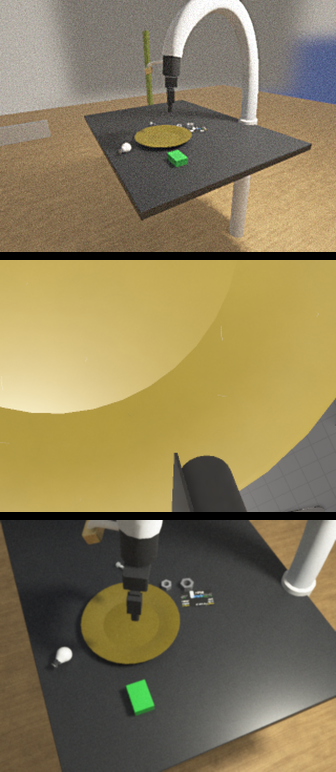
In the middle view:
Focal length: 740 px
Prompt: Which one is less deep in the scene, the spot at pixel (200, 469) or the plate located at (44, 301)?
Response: The spot at pixel (200, 469) is closer.

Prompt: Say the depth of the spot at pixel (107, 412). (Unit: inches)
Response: I'd say 12.0in.

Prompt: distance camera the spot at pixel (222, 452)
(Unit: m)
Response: Looks like 0.305m.

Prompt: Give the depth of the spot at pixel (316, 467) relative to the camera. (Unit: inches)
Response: 13.1in.

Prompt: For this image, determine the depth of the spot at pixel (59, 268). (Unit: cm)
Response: It's about 28.2cm away.

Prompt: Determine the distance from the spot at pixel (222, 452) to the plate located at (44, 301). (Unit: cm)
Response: The distance is about 9.4cm.

